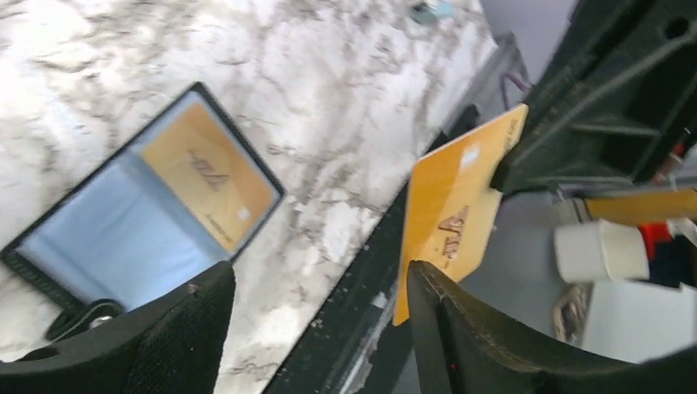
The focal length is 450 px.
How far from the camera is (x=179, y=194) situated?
10.80 inches

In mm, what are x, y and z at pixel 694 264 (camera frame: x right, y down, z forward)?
(1021, 201, 1310)

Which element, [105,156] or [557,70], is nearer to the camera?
[557,70]

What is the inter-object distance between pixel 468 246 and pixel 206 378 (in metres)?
0.114

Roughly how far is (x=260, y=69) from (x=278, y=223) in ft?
0.392

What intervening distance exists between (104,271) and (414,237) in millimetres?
177

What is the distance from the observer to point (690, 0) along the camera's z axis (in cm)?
15.9

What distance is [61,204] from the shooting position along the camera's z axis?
0.754 ft

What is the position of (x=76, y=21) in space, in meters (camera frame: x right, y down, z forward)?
(-0.153, -0.099, 0.250)

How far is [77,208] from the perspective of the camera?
0.756ft

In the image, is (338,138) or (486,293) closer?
(338,138)

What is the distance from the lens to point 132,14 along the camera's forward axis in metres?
0.274

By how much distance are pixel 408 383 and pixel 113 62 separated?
0.375m

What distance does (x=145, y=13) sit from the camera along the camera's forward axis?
0.281 meters

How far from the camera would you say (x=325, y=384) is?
0.360m

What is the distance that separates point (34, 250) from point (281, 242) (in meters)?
0.164

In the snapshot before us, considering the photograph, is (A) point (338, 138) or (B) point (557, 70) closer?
(B) point (557, 70)

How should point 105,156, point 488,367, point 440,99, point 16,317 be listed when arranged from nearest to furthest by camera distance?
point 488,367
point 16,317
point 105,156
point 440,99

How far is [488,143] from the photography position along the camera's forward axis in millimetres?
151

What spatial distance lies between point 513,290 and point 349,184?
0.375 m

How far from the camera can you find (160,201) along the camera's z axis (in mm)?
265

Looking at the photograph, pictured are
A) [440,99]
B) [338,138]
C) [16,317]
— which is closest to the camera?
[16,317]

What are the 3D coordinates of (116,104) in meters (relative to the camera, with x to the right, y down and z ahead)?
(-0.136, -0.054, 0.261)
